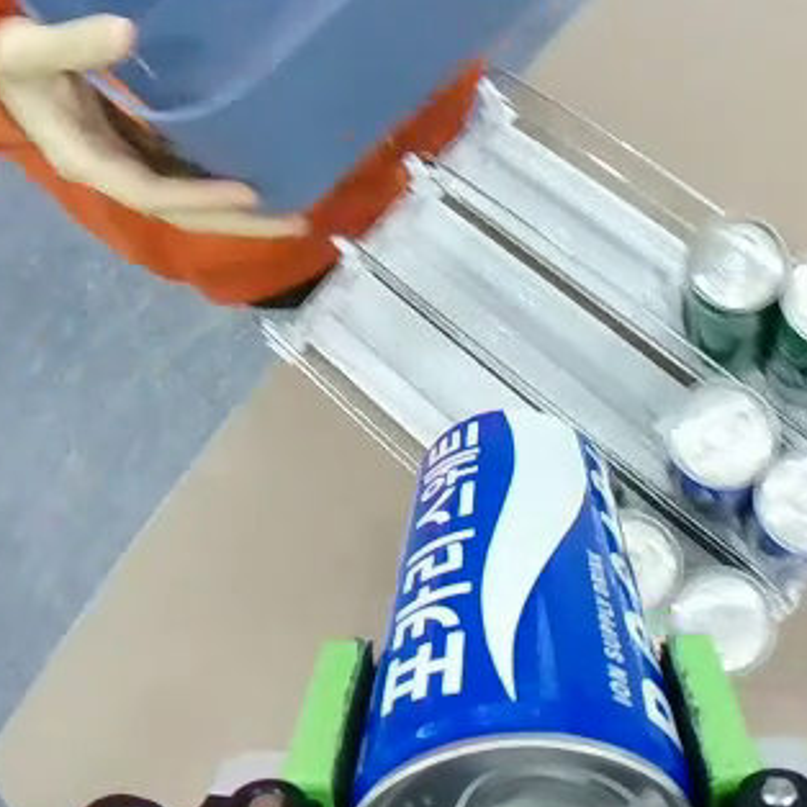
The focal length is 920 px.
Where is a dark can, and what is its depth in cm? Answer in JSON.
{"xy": [738, 258], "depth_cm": 44.9}
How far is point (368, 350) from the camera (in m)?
0.622
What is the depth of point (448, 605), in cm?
13.5
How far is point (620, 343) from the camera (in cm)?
59.0
